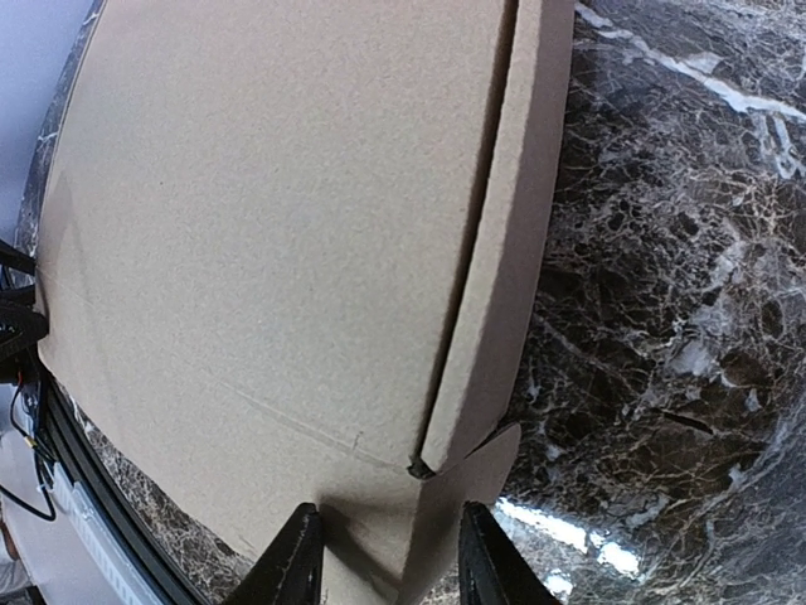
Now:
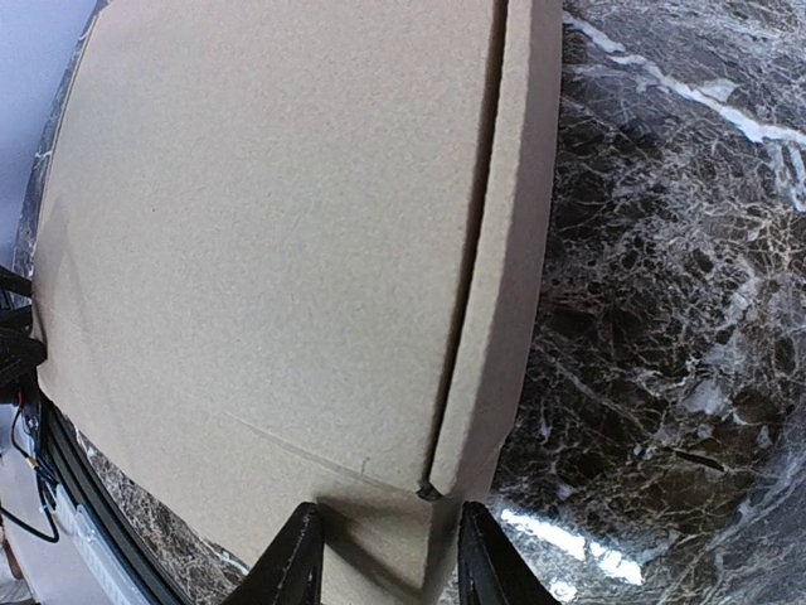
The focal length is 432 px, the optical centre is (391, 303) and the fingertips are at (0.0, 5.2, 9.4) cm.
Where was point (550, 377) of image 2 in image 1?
[539, 336]
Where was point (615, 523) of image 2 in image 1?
[604, 486]
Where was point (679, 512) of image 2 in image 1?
[668, 475]
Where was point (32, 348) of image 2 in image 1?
[34, 322]
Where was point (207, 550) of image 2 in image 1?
[197, 522]
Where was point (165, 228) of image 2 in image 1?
[172, 201]
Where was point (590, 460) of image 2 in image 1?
[578, 420]
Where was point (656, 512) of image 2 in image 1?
[645, 475]
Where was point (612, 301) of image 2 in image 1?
[599, 262]
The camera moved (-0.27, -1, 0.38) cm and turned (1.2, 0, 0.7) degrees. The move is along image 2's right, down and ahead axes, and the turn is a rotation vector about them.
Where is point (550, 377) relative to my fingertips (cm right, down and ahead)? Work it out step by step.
In image 1: (539, 336)
Lens distortion: small
Corrected for the turn = (539, 336) rotated by (-1.2, 0, -0.7) degrees = (540, 343)
Parallax in y = 343 - 377 = -34 px
Pixels from centre = 343 - 303 = 40 px
Depth = (focal length * move down - pixels from centre * move ahead) / parallax = (432 * (-1) - 40 * 0.38) / (-34) = (-432 - 15.2) / (-34) = -447.2 / (-34) = 13.2 cm
Right of the camera: about 5.1 cm
Down from the camera: about 2.4 cm
Offset = (right, down, depth) - fingertips = (5.1, 2.4, 13.2) - (0.0, 5.2, 9.4) = (5.1, -2.8, 3.8) cm
Between the fingers? no
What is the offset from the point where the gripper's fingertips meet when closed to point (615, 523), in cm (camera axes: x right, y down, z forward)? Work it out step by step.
In image 1: (604, 486)
Lens distortion: too large to triangulate
Depth: about 10.9 cm
Right of the camera: about 6.9 cm
Down from the camera: about 6.8 cm
Offset = (right, down, depth) - fingertips = (6.9, 6.8, 10.9) - (0.0, 5.2, 9.4) = (6.9, 1.6, 1.5) cm
Between the fingers? no
